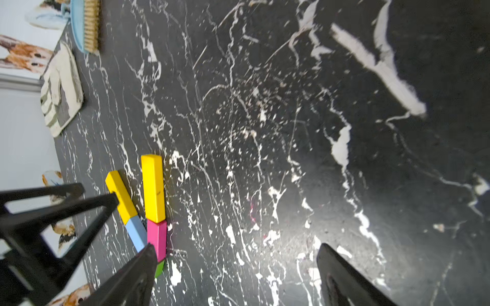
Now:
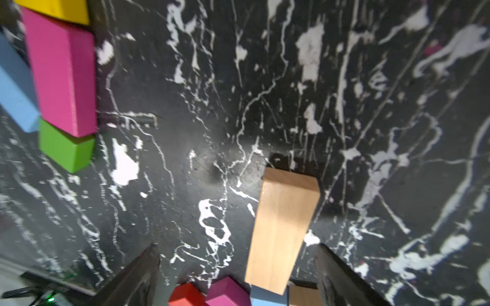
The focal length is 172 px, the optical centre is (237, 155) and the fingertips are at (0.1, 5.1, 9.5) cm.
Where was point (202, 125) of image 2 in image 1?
[203, 257]
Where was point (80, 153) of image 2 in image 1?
[159, 267]
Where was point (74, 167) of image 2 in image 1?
[156, 275]
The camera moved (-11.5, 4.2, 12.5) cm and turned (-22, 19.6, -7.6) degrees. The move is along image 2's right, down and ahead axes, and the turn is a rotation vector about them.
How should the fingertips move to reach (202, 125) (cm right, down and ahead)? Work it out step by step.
In image 1: (203, 257)
Lens distortion: small
Without the rotation = (203, 257) rotated by (22, -19.6, 7.6) degrees = (135, 180)
Shift in x = 135 − 202 = -67 px
Pixels from centre = 135 − 237 = -102 px
Depth = (focal length × move right − pixels from centre × move ahead) / shift = (172 × (-11.5) − (-102) × 12.5) / (-67) = (-1978 − (-1275)) / (-67) = -703 / (-67) = 10.5 cm
Right of the camera = (x − centre x) × depth / focal length = (202 − 237) × 10.5 / 172 = -2.1 cm
Down from the camera = (y − centre y) × depth / focal length = (125 − 155) × 10.5 / 172 = -1.8 cm
Offset = (right, down, depth) − fingertips = (-2.1, -1.8, 10.5) − (0.1, 5.1, 9.5) = (-2.2, -6.9, 1.0) cm
Would closing now pinch that exact spot? no
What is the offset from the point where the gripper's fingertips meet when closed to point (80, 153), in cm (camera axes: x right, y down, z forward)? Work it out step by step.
In image 1: (159, 267)
Lens distortion: small, but non-square pixels can throw off triangulation
Estimated depth ≈ 12.7 cm
Right of the camera = (x − centre x) × depth / focal length = (80 − 237) × 12.7 / 172 = -11.6 cm
Down from the camera = (y − centre y) × depth / focal length = (153 − 155) × 12.7 / 172 = -0.1 cm
Offset = (right, down, depth) − fingertips = (-11.6, -0.1, 12.7) − (0.1, 5.1, 9.5) = (-11.7, -5.2, 3.2) cm
Would closing now pinch that exact spot? no
